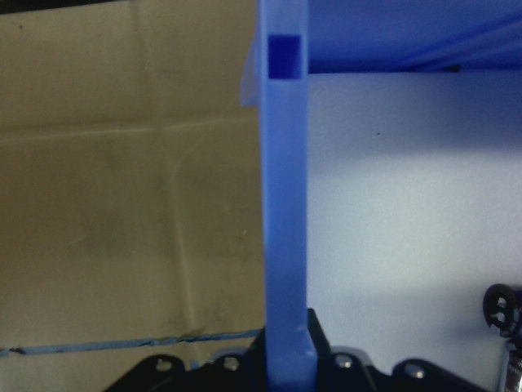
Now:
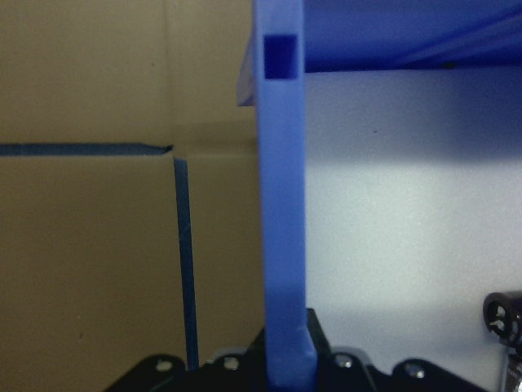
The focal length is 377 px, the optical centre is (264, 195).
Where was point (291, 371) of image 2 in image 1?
moved
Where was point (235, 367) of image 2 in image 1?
on the gripper
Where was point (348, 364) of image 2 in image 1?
on the gripper
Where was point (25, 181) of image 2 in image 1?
out of view
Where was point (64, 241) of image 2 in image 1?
out of view
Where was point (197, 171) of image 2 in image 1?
out of view
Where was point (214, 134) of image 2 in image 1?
out of view
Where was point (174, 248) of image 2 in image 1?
out of view
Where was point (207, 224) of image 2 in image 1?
out of view
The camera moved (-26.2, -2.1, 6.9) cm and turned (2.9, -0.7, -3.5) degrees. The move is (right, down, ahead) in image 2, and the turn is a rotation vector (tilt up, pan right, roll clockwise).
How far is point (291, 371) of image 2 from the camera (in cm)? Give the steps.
In image 1: it moved, so can't triangulate
Estimated depth ~ 10.9 cm
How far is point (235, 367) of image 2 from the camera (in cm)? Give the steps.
In image 1: it moves with the camera, so can't triangulate
Estimated depth ~ 11.5 cm
